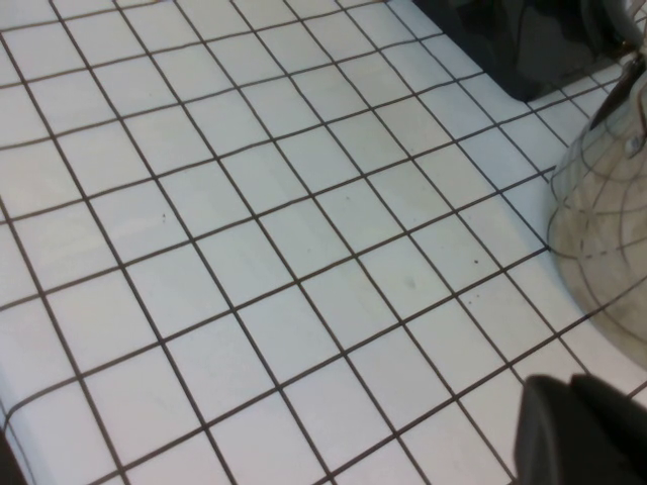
What's the range from the camera to the spot at pixel (302, 134)?
A: 38.1 centimetres
B: 20.2 centimetres
C: 10.7 centimetres
D: 71.9 centimetres
A

Let me know the depth of the spot at pixel (391, 370).
A: 15.7 centimetres
B: 31.3 centimetres
C: 62.1 centimetres
B

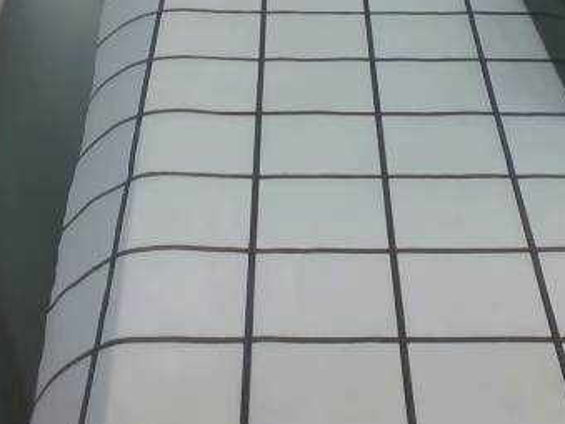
What's the range from the camera to the spot at pixel (314, 97)?
A: 18.6 centimetres
B: 11.8 centimetres
C: 46.1 centimetres
D: 29.3 centimetres
C

Let me know the depth of the spot at pixel (197, 336).
A: 214.6 centimetres
B: 64.9 centimetres
C: 35.7 centimetres
D: 118.0 centimetres
C

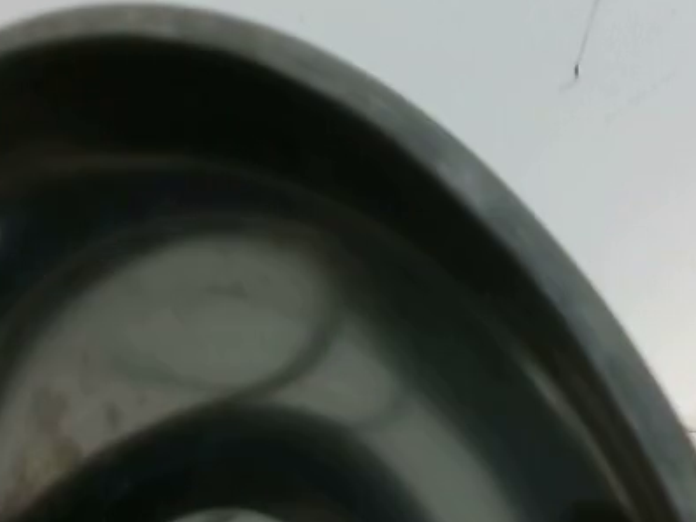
What's the range from the camera to the spot at pixel (681, 186)?
A: 21.0 centimetres
B: 45.3 centimetres
C: 14.3 centimetres
D: 30.8 centimetres
B

Let me know the depth of the spot at pixel (689, 281).
A: 13.5 centimetres
B: 55.1 centimetres
C: 27.3 centimetres
D: 111.5 centimetres
B

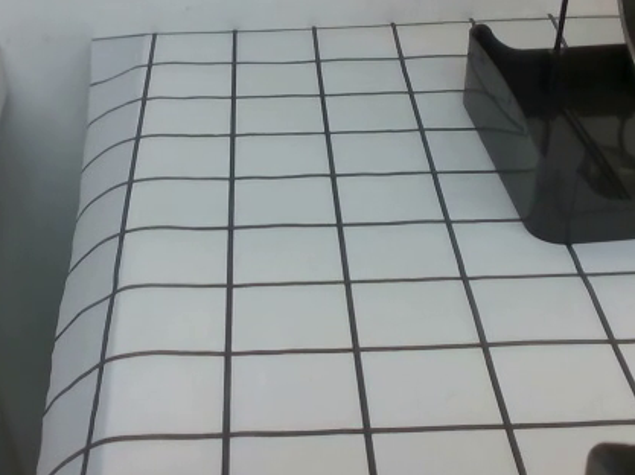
What's the range from the camera to the rack at (574, 145)?
A: 52.1 centimetres
B: 17.0 centimetres
C: 29.7 centimetres
A

Let me know the depth of the spot at pixel (478, 124).
A: 27.4 centimetres
B: 52.3 centimetres
B

